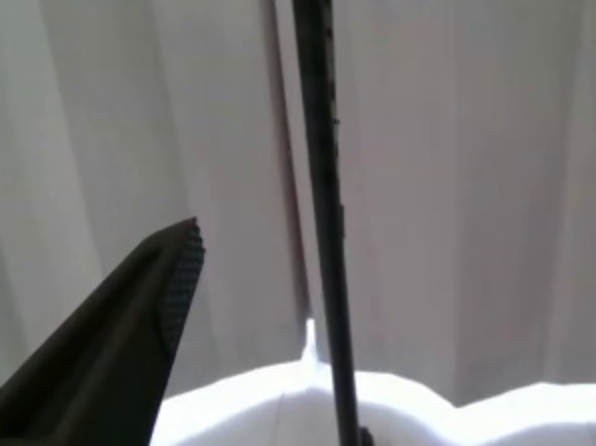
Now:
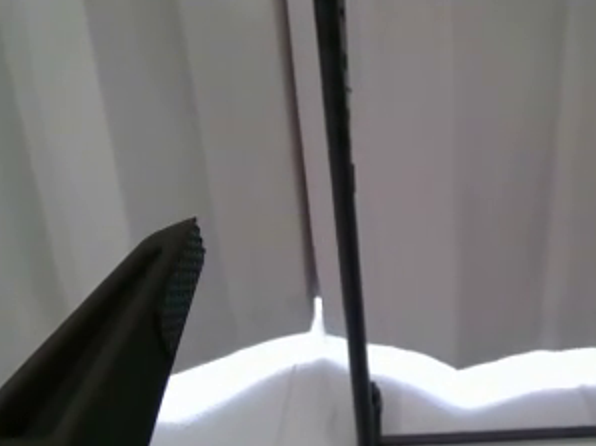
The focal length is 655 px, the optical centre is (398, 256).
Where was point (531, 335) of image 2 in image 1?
[534, 366]
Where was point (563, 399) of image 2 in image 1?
out of view
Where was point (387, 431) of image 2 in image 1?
out of view
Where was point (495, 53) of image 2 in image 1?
[503, 70]
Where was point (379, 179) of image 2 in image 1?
[373, 206]
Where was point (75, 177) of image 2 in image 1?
[34, 204]
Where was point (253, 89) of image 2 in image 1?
[232, 107]
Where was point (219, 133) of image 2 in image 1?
[195, 156]
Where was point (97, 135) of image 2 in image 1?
[58, 158]
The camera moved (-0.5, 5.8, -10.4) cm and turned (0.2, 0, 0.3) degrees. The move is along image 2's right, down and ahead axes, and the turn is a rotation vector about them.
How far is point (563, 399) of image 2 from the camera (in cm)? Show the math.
Match in image 1: out of view, so can't triangulate
Depth by eye ≈ 112.3 cm
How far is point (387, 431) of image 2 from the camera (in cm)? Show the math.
Match in image 1: out of view, so can't triangulate
Depth by eye ≈ 107.4 cm
